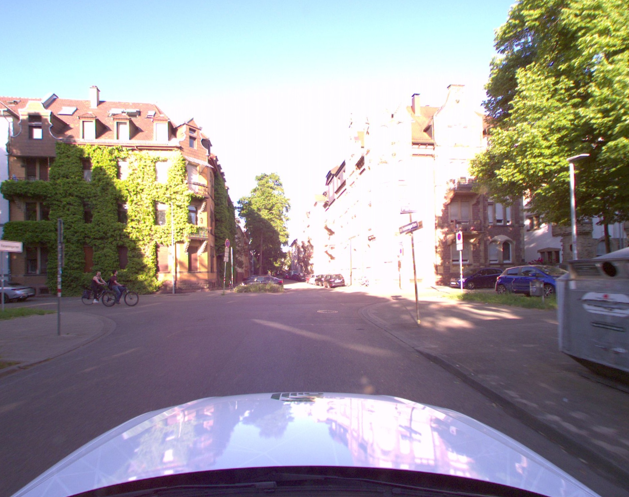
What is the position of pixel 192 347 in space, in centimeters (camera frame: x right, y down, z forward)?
(-252, 199, 630)

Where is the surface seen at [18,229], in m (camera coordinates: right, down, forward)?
(-21.26, -1.36, 21.70)

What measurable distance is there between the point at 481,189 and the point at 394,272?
11.5 m

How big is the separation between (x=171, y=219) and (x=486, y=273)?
2479 centimetres

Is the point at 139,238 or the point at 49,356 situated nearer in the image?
the point at 49,356

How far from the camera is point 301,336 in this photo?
728 cm

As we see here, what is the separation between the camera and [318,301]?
624 inches

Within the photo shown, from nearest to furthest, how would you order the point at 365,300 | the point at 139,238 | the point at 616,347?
the point at 616,347, the point at 365,300, the point at 139,238

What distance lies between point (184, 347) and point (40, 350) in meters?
2.91

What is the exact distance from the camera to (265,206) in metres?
49.1

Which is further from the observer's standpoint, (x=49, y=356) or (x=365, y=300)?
(x=365, y=300)

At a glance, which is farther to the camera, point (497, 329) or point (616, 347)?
point (497, 329)

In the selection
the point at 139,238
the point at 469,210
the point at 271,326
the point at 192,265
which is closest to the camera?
the point at 271,326

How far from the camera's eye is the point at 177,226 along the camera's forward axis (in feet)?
80.3

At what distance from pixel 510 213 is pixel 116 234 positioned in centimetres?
3358

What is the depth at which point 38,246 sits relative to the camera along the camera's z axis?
2287 centimetres

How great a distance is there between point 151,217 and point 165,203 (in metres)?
1.48

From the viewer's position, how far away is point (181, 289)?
24.5 m

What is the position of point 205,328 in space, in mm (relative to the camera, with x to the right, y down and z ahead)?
(-2979, 2150, 8394)

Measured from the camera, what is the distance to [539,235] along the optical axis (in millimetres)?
35563

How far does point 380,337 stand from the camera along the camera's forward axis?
7.29m

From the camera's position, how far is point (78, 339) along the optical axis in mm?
7287

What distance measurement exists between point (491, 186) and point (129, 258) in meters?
24.2
